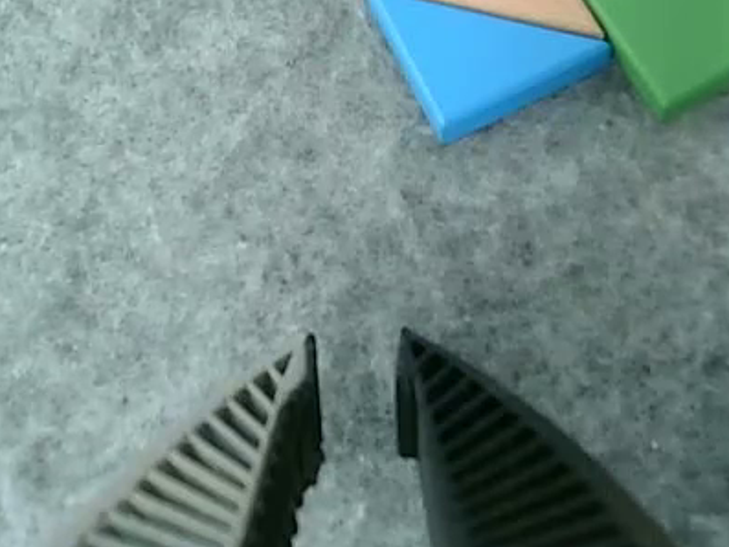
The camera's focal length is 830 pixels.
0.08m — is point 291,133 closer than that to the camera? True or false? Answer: False
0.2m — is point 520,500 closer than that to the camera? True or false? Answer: True
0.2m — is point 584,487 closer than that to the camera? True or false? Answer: True
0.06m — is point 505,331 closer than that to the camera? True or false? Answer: False
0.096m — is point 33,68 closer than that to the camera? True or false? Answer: False
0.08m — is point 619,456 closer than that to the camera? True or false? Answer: False
